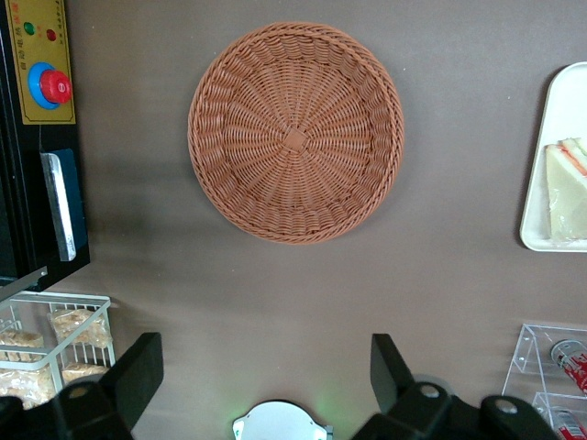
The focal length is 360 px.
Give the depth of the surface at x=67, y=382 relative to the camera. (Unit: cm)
66.1 centimetres
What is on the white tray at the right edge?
It is a wrapped sandwich.
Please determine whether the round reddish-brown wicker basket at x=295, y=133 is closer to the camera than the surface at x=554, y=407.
yes
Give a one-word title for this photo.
Tabletop
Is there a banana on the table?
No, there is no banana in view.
